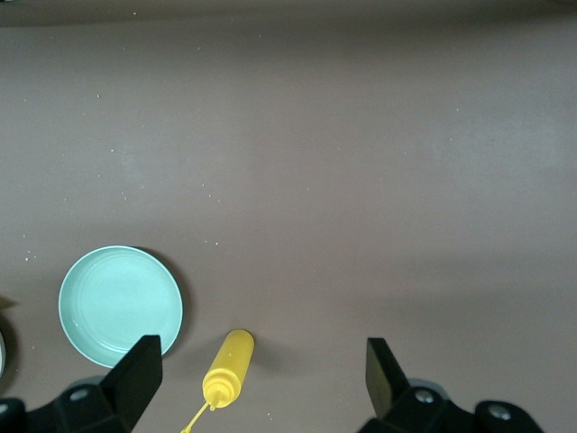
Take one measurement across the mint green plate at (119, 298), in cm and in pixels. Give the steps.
Actual size ≈ 19.4 cm
Edges: (61, 319), (178, 289)
Apparent size = √((178 - 61)² + (319 - 289)²) = 121 px
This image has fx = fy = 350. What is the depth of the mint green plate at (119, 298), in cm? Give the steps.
Distance from the camera = focal length · actual size / apparent size = 350 · 19.4 / 121 = 56.1 cm
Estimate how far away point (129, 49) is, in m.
0.54
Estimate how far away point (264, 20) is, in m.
0.53
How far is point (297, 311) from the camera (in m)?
0.56
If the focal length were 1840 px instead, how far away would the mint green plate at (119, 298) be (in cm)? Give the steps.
Distance from the camera = focal length · actual size / apparent size = 1840 · 19.4 / 121 = 295.0 cm
